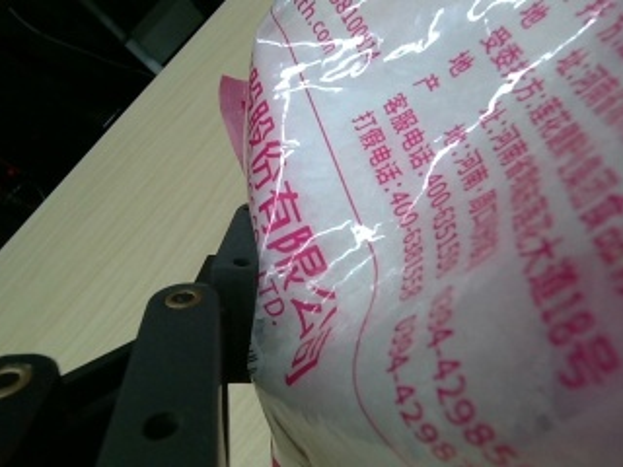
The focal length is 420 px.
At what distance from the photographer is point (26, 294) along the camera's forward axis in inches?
14.84

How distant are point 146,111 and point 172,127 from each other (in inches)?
2.73

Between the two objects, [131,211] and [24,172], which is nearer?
[131,211]

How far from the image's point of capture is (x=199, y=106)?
14.58 inches

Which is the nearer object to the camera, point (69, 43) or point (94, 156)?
point (94, 156)

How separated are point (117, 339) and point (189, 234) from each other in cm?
8.1

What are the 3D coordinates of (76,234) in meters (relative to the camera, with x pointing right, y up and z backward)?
(-0.210, -0.001, -0.380)

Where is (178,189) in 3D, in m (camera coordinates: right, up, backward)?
(-0.101, 0.033, -0.322)

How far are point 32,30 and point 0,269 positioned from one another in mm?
1380

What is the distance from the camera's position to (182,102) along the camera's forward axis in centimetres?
39.5

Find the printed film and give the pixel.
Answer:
(493, 195)

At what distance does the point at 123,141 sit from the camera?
16.70 inches

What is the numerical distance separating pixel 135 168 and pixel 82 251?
0.085m

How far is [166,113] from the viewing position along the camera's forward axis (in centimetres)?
40.1

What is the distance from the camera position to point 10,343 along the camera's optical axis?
350 millimetres

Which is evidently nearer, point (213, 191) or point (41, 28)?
point (213, 191)

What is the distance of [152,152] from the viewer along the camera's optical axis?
0.376 meters

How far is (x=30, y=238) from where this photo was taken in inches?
17.06
